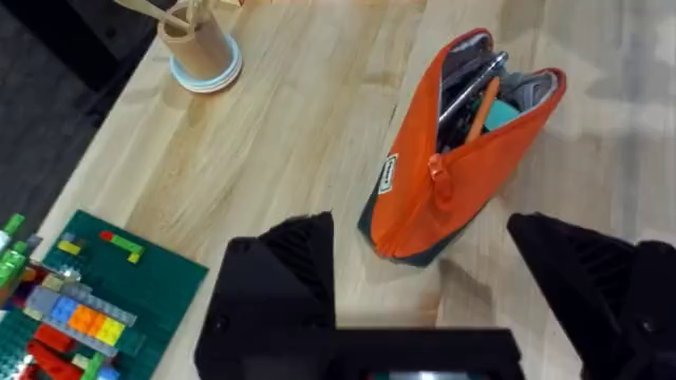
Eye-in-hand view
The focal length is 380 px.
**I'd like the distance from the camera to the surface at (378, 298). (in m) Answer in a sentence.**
The surface at (378, 298) has a depth from the camera of 0.352 m.

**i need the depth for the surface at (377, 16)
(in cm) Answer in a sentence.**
In camera coordinates, the surface at (377, 16) has a depth of 47.6 cm.

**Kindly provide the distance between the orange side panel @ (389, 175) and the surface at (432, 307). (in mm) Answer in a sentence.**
The orange side panel @ (389, 175) and the surface at (432, 307) sit about 125 mm from each other.

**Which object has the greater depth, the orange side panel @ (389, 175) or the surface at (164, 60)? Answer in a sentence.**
Of the orange side panel @ (389, 175) and the surface at (164, 60), the one with the larger depth is the surface at (164, 60).

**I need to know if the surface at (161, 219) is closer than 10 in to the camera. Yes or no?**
No.

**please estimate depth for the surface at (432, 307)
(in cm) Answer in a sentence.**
The camera is separated from the surface at (432, 307) by 34.6 cm.

